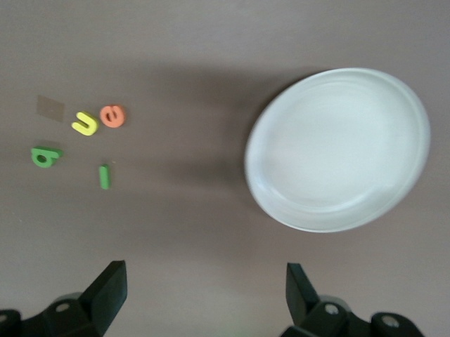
how should u move the fingers to reach the beige plate at column 338, row 149 (side, height, depth)
right: 5.7 inches, then up: 2.5 inches, then forward: 6.4 inches

